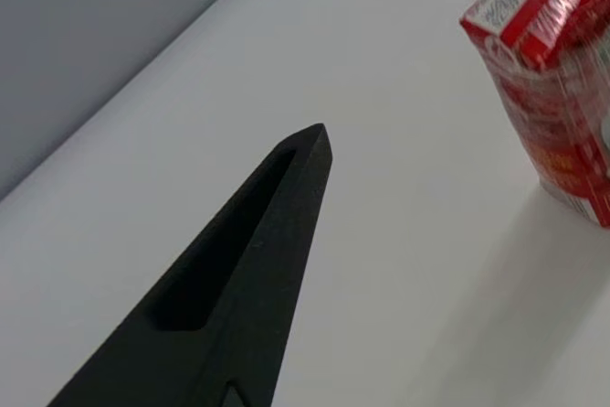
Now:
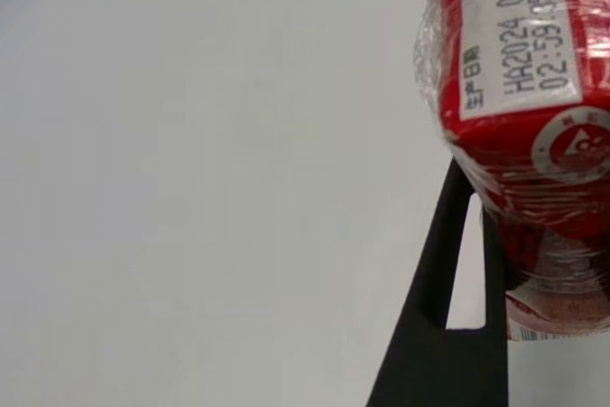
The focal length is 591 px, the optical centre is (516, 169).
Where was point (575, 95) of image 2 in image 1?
moved
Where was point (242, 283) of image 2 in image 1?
[429, 141]
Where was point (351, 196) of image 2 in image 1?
hidden
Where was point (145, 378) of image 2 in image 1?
[353, 211]
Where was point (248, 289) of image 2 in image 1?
[434, 145]
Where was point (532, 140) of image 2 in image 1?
on the gripper
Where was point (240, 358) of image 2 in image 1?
[425, 195]
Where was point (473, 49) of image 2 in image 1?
moved
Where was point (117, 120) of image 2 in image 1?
[341, 37]
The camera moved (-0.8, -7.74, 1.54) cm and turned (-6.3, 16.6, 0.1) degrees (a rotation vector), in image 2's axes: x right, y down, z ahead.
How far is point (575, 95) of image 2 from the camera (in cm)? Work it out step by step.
Same point in image 1: it moved, so can't triangulate
Depth by eye ≈ 6.0 cm
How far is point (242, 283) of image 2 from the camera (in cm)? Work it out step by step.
Same point in image 1: (429, 141)
Lens distortion: small
Corrected for the turn = (429, 141) rotated by (6.3, -16.6, -0.1) degrees = (238, 69)
Shift in y = 69 - 283 = -214 px
Pixels from centre = 69 - 169 = -100 px
Depth = (focal length · move down - pixels from centre · move ahead) / shift = (591 · (-7.74) - (-100) · 1.54) / (-214) = (-4574.34 - (-154)) / (-214) = -4420.34 / (-214) = 20.7 cm
